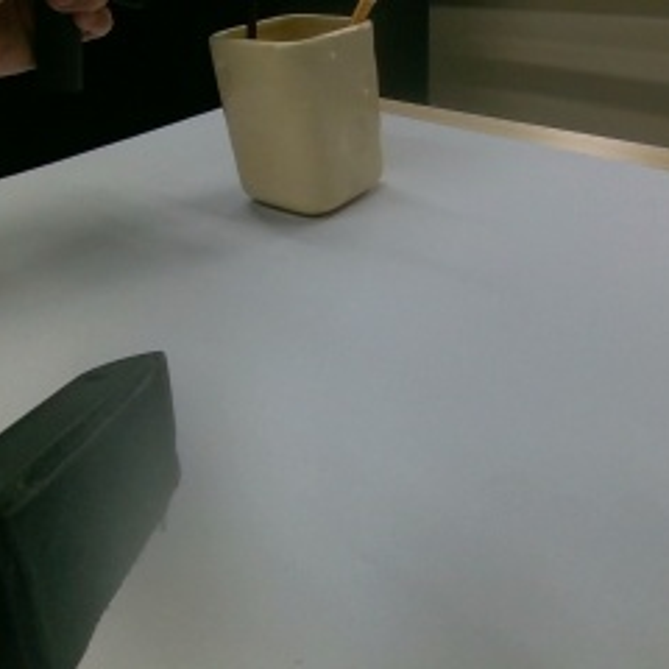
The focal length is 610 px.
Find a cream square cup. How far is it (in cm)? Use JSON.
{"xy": [296, 76], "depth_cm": 34.7}
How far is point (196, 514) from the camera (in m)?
0.22
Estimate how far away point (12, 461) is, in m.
0.06
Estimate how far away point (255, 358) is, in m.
0.29
